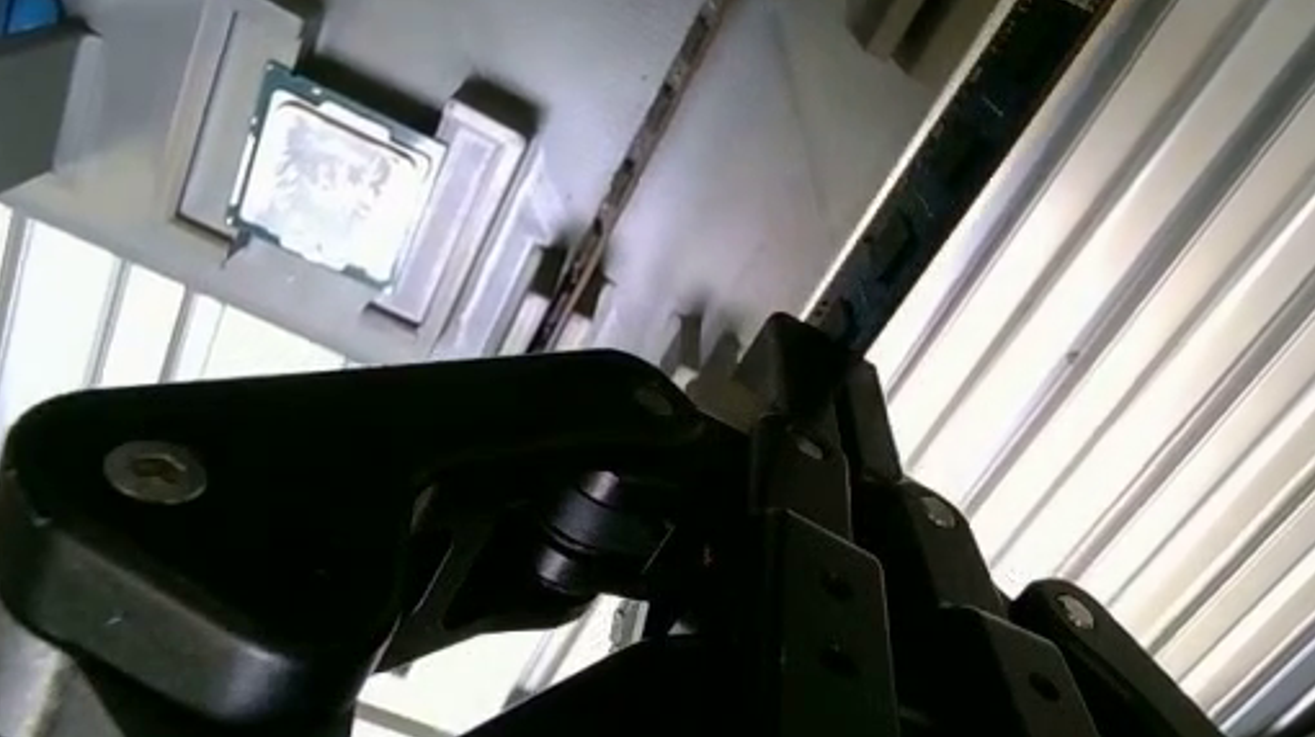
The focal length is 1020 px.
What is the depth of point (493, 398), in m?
0.10
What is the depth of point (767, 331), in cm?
14.9
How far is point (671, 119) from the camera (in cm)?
21.9
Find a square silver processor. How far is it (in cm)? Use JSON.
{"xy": [336, 179], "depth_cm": 21.1}
